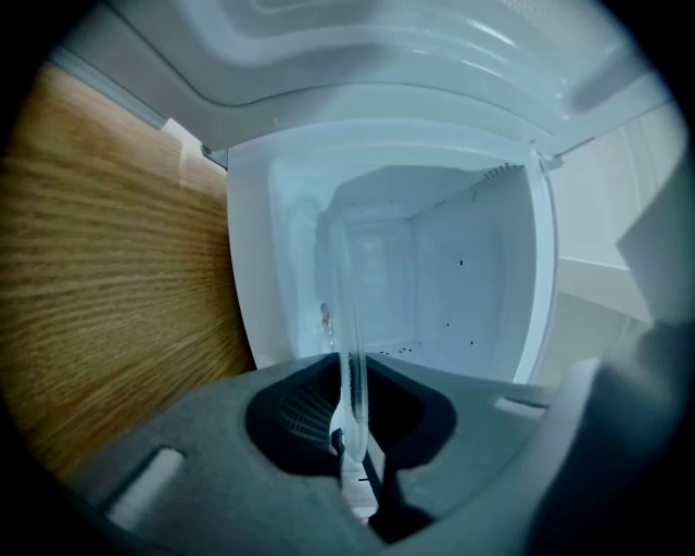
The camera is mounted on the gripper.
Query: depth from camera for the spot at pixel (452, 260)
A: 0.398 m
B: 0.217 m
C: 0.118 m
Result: B
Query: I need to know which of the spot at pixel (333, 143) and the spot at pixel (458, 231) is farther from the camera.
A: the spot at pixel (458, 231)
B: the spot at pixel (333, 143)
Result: A
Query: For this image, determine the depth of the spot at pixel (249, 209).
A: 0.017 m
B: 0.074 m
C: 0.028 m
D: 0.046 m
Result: B
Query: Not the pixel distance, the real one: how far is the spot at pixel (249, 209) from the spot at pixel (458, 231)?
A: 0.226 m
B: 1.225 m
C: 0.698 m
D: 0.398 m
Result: A
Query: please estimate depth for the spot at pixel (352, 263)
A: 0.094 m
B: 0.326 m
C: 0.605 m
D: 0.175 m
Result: B
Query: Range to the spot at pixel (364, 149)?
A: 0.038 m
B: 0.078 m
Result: B
